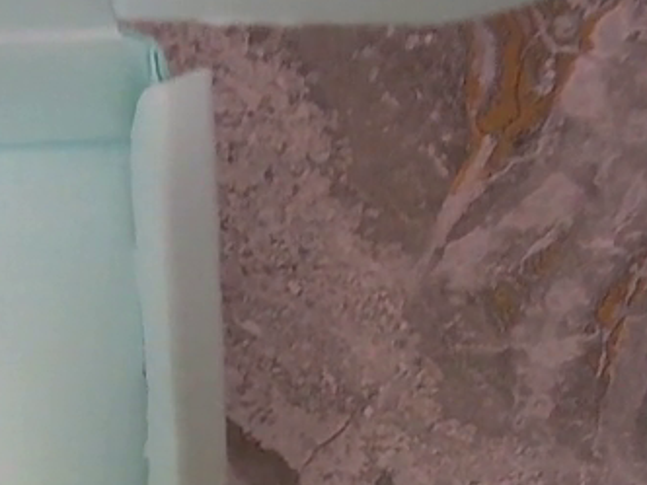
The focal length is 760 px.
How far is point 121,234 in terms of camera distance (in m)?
0.116

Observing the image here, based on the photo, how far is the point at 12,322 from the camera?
0.372 feet

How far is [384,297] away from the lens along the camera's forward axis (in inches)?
4.93

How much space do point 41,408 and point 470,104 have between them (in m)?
0.083

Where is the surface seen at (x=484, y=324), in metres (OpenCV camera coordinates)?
(0.026, 0.014, 0.128)

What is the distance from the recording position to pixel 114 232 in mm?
116

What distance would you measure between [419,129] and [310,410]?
1.89 inches

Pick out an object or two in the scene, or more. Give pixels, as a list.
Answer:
- side wall (182, 443)

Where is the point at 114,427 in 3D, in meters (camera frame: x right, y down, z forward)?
(-0.033, 0.029, 0.116)

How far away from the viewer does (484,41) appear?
0.128m

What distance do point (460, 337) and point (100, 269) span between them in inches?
2.33

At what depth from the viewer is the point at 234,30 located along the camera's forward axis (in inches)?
4.78

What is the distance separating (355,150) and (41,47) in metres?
0.051

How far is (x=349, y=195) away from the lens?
124 millimetres

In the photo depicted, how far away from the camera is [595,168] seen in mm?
132
